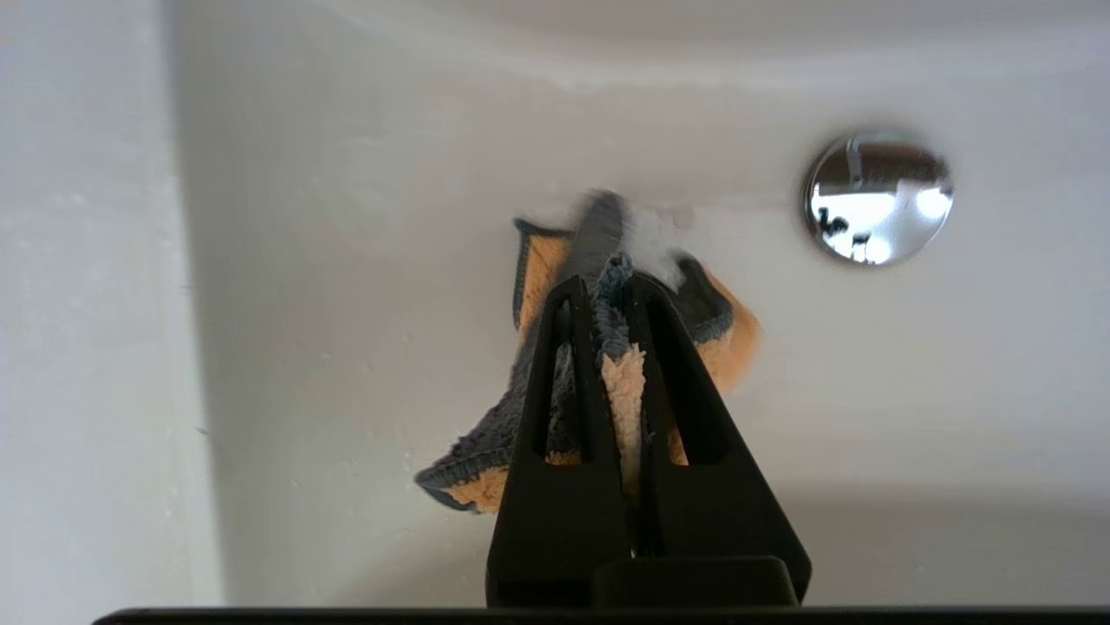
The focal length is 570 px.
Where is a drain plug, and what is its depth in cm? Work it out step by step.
Position in the image: (876, 197)
Edges: (802, 202), (953, 194)
Size in pixels = √((953 - 802)² + (202 - 194)²) = 151 px
Physical size ≈ 7.2 cm
Depth = focal length × physical size / size in pixels = 570 × 7.2 / 151 = 27.2 cm
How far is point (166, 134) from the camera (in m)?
0.289
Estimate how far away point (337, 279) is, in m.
0.299
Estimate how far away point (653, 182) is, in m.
0.300
